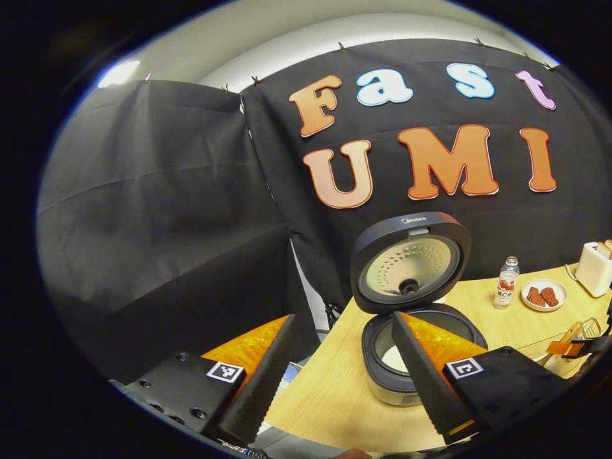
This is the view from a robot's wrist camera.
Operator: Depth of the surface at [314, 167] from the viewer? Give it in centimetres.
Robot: 93.5 cm
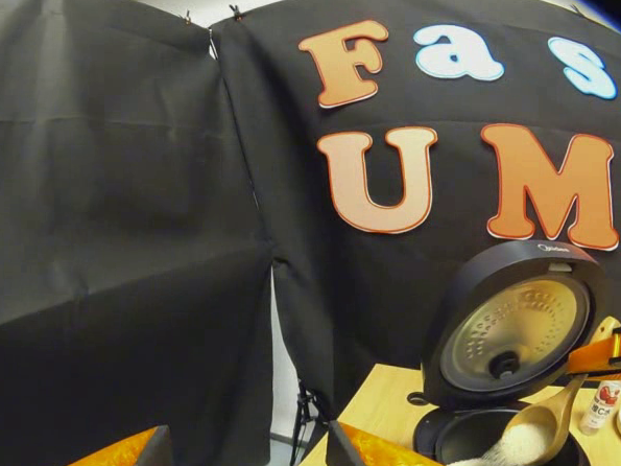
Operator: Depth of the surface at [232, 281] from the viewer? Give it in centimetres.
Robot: 87.1 cm
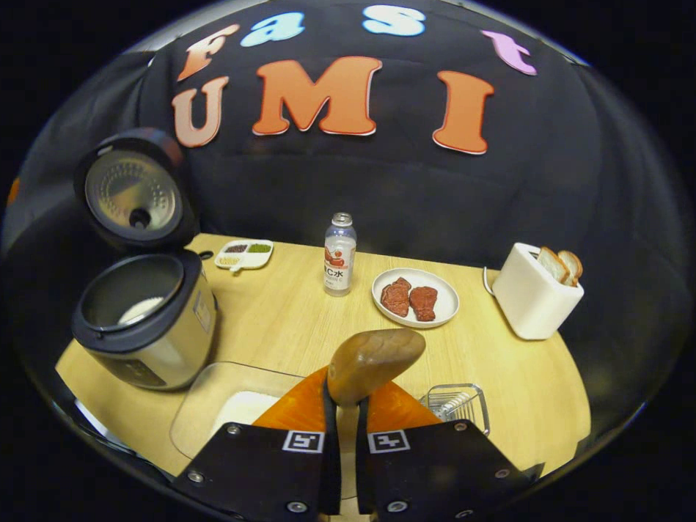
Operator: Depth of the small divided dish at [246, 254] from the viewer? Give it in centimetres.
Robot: 62.0 cm
